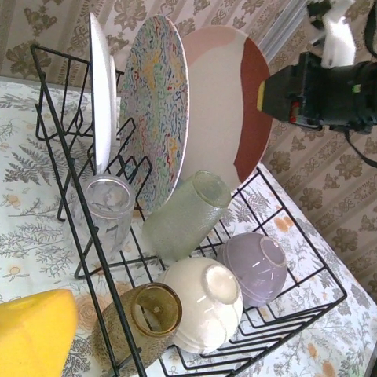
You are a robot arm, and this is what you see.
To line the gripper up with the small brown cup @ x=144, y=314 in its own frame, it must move 5.6 in down.
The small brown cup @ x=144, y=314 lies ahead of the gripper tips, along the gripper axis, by 4.8 in.
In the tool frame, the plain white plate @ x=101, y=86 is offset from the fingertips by 4.8 in to the left, 1.2 in up and 9.7 in forward.
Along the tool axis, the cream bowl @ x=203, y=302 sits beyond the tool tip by 6.8 in.
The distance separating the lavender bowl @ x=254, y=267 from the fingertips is 13.5 in.
